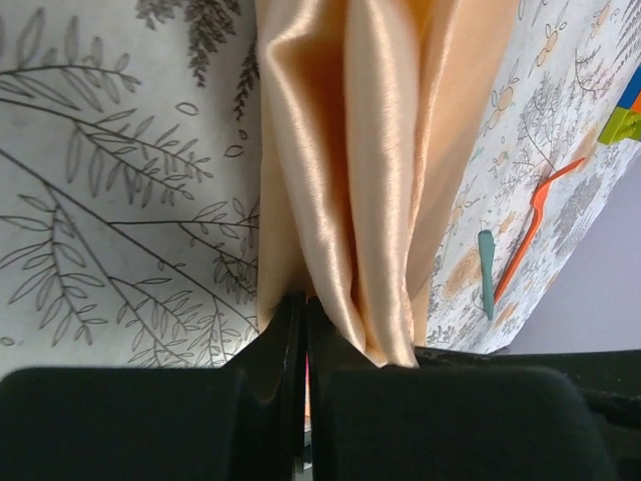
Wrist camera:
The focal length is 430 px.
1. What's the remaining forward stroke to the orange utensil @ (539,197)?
15.3 centimetres
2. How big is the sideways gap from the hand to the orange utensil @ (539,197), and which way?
right 17.5 centimetres
